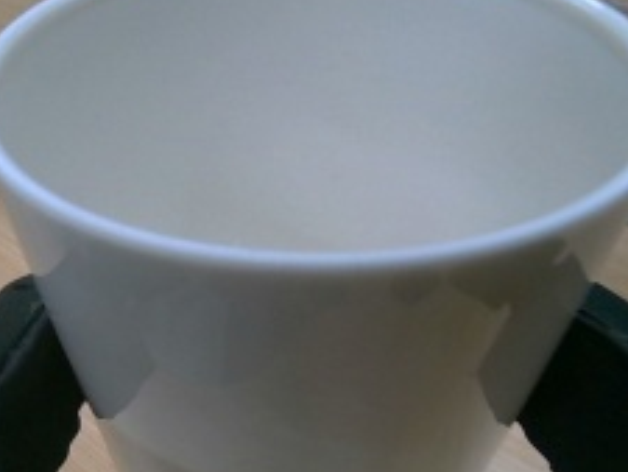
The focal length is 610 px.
Q1. quick check: point (512, 68) or point (154, 392) closer to cam? Format: JSON
A1. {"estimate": "point (154, 392)"}

Q2. From where the camera sits, does point (12, 48) lie nearer than point (185, 62)? Format: JSON
A2. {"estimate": true}

Q3. I'm wondering how far point (512, 68) is from point (397, 191). (in inches) No need to be exact. Format: JSON
A3. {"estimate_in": 1}

Q4. camera to point (274, 157) distance pls
(in inches) No need to be exact. Format: JSON
A4. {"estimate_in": 4}

Q5. what is distance of point (397, 191) to the camera
(in inches) No need to be exact. Format: JSON
A5. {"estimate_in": 4}

Q6. How far from the camera would you say point (20, 104) is (inches)? No need to be exact. Format: JSON
A6. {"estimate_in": 3}

